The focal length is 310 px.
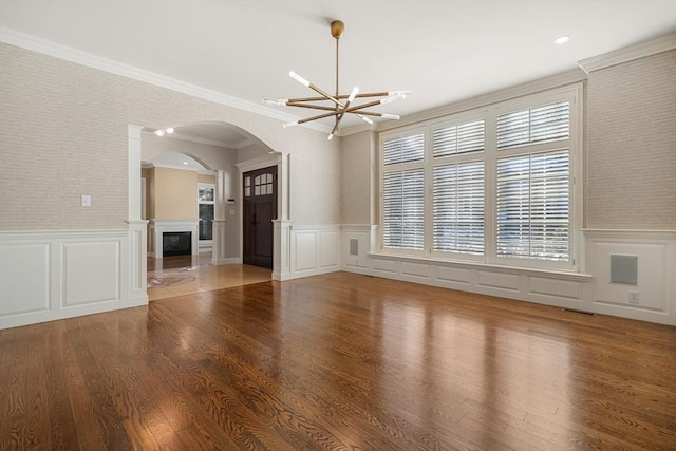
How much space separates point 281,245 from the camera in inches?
226

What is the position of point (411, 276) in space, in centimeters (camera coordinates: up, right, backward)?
(-92, 133, -556)

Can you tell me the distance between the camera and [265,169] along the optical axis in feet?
23.9

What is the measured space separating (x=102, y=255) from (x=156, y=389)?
8.26 ft

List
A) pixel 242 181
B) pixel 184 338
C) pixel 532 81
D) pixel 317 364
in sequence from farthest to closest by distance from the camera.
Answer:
pixel 242 181 → pixel 532 81 → pixel 184 338 → pixel 317 364

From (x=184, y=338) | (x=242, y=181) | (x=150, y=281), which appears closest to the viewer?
(x=184, y=338)

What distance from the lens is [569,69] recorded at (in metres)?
3.93

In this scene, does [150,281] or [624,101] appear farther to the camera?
[150,281]

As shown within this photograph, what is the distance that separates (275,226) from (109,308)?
283 centimetres

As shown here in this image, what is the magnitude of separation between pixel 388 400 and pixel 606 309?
3.40 metres

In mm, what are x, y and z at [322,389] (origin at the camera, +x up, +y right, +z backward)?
(-1089, -102, -2043)

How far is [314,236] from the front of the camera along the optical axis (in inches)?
247

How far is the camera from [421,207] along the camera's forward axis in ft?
18.2

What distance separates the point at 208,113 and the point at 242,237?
3.96m

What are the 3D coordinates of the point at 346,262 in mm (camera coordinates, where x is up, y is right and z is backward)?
(-804, 195, -6680)

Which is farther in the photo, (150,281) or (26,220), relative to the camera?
(150,281)

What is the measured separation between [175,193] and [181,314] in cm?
691

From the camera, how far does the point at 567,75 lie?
157 inches

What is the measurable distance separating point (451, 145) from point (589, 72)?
1.92m

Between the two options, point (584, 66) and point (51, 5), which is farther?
point (584, 66)

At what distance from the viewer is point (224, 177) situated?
793 cm

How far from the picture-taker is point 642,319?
11.3ft

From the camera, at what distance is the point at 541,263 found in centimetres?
424
